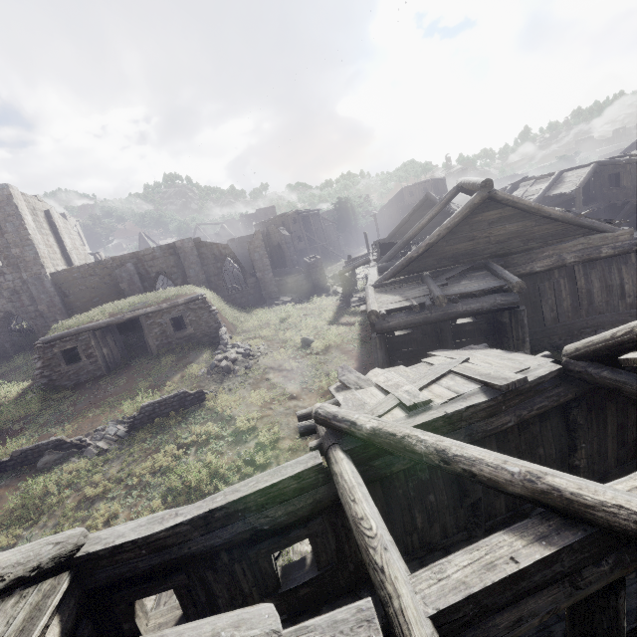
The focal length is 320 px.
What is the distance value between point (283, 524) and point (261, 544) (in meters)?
0.58

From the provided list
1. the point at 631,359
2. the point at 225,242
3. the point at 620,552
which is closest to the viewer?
the point at 620,552

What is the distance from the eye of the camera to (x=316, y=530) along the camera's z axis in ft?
17.7

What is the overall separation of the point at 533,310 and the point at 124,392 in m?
18.2

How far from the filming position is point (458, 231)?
38.2 ft

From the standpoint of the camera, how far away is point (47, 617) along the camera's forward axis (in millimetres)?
4133

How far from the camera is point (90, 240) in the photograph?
79.6 m

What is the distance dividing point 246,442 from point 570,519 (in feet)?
32.1

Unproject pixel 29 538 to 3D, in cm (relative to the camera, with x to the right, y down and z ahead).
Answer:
(-843, 642, 928)

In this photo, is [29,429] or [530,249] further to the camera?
[29,429]

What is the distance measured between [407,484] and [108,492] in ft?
32.6

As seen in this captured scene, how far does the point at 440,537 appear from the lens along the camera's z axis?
6.34 meters

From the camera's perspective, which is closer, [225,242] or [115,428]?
[115,428]

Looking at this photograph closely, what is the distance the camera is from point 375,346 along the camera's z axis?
1102 centimetres

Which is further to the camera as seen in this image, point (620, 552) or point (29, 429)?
point (29, 429)

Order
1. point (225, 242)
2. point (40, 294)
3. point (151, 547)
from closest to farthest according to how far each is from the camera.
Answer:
point (151, 547) < point (40, 294) < point (225, 242)

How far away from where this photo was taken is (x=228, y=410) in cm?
1261

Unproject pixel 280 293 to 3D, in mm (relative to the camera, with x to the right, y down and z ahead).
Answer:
(-3423, -2267, 28453)

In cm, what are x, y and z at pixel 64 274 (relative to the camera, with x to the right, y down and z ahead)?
(-1818, -317, 2277)

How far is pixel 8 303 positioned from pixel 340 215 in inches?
2211

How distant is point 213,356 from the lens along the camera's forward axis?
1678 cm

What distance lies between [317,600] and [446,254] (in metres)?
10.9

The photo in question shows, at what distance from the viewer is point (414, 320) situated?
34.5 ft
